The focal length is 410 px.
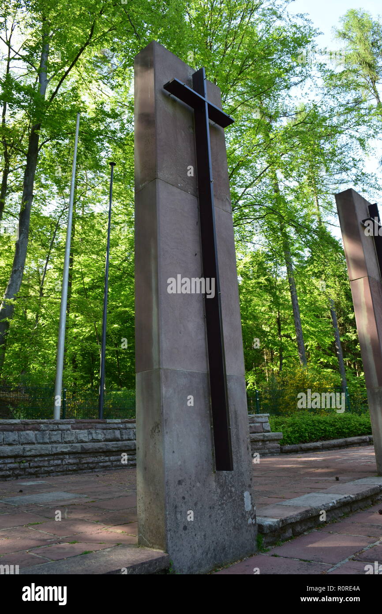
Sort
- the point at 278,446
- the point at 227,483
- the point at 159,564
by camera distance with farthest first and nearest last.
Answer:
the point at 278,446, the point at 227,483, the point at 159,564

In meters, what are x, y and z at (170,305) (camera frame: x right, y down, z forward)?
(-0.17, -0.01, 3.38)

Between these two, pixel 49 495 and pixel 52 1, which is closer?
pixel 49 495

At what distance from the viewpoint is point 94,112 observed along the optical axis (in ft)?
50.8

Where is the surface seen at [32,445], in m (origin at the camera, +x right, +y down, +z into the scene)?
(-2.96, 2.59, 7.69)

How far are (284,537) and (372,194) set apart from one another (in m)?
15.2

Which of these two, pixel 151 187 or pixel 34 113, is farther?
pixel 34 113

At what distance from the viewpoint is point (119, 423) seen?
9.49 meters

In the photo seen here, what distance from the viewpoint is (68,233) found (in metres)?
13.5

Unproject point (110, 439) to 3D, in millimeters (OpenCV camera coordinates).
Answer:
(-1758, 2911, 9031)

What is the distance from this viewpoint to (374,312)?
6434 millimetres

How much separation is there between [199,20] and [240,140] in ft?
13.4

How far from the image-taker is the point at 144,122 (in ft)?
12.7

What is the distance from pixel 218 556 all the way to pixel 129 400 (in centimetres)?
832

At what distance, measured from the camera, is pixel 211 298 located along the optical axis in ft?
12.0

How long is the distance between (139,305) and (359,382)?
27.0m

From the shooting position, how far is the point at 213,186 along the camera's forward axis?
4125mm

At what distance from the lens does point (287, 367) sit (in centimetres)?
2153

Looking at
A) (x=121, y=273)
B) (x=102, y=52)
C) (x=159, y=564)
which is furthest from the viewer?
(x=121, y=273)

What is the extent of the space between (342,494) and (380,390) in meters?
2.15

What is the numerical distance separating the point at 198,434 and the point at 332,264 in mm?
12237

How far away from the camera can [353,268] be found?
22.2ft
